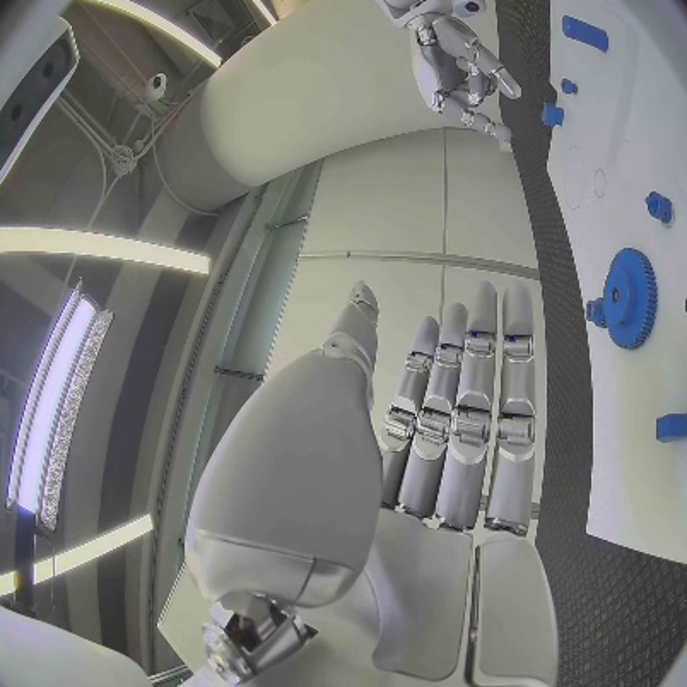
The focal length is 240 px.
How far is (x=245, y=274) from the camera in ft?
6.63

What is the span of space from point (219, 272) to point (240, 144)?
0.82m

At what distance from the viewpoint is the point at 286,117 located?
1.10 m

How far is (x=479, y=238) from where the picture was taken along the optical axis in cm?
95.7

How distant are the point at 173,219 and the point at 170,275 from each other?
36.6 cm

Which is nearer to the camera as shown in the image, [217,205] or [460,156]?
[460,156]

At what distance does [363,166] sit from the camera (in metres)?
1.36

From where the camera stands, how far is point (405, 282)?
3.444 ft

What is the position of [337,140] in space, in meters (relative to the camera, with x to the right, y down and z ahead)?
(-0.044, -1.018, 1.271)

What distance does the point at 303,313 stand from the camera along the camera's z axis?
1237 millimetres

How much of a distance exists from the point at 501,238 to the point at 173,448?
2428 millimetres

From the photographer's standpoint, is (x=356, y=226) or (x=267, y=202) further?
(x=267, y=202)

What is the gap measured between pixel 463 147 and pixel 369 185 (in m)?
0.61

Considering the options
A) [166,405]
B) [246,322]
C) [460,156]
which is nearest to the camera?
[460,156]

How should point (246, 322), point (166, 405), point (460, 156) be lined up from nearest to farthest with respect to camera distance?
point (460, 156) < point (166, 405) < point (246, 322)

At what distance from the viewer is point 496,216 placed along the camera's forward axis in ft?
3.11

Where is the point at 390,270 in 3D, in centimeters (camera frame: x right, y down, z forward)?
(22.4, -28.3, 109.6)

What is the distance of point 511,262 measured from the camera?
34.36 inches

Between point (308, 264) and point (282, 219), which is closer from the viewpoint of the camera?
point (308, 264)

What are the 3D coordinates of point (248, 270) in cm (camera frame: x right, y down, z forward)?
(-88.1, -55.3, 204.9)

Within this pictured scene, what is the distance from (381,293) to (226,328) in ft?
4.88

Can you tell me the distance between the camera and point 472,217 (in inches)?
39.19

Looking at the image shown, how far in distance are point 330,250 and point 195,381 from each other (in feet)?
4.50
